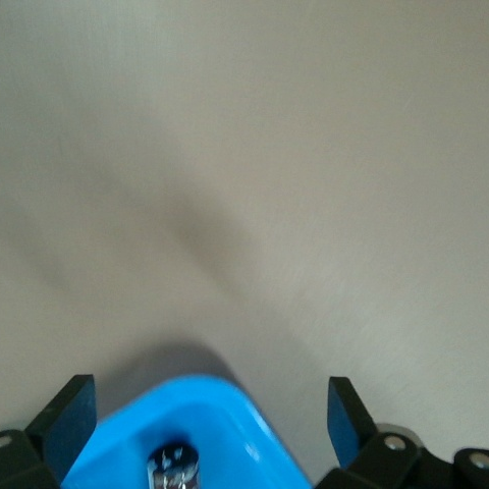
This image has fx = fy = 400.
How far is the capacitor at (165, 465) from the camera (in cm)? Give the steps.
True span: about 2.8 cm
Edge pixels: (148, 465), (198, 465)
Apparent span = 198 - 148 = 50 px
Depth = focal length * true span / apparent span = 400 * 2.8 / 50 = 22.4 cm
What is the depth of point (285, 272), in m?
0.233
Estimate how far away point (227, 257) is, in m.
0.229
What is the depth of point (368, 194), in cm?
23.0
